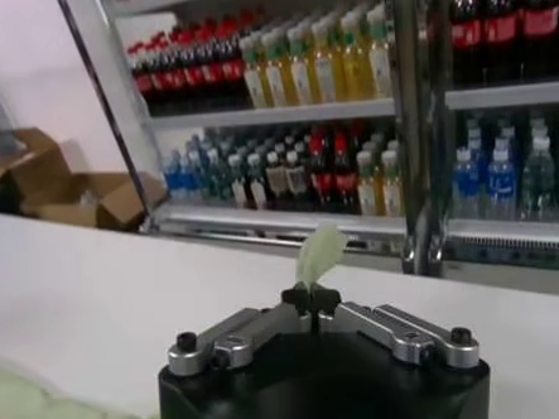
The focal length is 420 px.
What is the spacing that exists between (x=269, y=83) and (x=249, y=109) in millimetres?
110

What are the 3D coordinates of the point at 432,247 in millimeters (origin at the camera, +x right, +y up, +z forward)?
(380, -95, 1021)

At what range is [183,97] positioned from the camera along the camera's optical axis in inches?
51.85

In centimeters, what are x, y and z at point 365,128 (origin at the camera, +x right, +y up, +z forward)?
(25.5, 24.1, 122.3)

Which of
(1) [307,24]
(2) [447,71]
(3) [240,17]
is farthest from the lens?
(3) [240,17]

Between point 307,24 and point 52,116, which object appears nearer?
point 307,24

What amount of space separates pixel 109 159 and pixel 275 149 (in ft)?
5.660

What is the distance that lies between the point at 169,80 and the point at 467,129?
0.887 meters

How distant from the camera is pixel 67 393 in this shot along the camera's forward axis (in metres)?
0.314

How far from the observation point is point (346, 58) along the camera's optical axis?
101.0 cm

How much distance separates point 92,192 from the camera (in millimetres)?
2852

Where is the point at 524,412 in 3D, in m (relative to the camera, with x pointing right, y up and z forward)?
(0.130, -0.108, 0.215)

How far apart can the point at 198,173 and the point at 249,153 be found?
188mm

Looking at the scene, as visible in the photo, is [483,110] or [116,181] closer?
[483,110]

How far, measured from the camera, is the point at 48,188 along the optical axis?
9.146 feet

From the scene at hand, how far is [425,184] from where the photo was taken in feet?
3.271

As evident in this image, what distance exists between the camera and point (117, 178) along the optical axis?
8.785ft

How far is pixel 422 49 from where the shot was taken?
0.827 m

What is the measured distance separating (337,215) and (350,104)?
333mm

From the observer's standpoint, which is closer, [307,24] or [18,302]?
[18,302]

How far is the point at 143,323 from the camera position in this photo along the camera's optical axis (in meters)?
0.362

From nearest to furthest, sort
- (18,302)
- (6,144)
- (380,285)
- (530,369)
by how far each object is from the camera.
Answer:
1. (530,369)
2. (380,285)
3. (18,302)
4. (6,144)

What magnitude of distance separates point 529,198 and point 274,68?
27.87 inches
